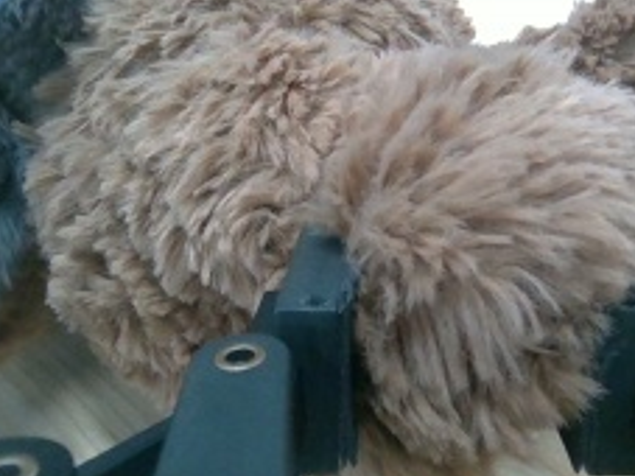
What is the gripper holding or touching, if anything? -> The gripper has its jaws around part of a furry, light brown item that looks like a plush toy.
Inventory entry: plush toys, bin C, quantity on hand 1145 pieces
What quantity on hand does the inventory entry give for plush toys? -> The entry gives a quantity on hand of 1145 pieces.
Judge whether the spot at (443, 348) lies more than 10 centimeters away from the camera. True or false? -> false
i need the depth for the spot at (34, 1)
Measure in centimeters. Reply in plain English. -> Looking through the camera, the spot at (34, 1) is about 14.8 centimeters away.
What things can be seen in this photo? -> Fluffy brown plush, dark gripper, blue-grey fuzzy item, wood-look surface
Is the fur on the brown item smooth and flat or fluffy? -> The fur is fluffy and shaggy.
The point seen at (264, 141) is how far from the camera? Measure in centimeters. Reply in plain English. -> Looking through the camera, the point seen at (264, 141) is about 12.0 centimeters away.
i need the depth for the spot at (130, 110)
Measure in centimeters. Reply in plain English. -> The scene depth at the spot at (130, 110) is 13.4 centimeters.
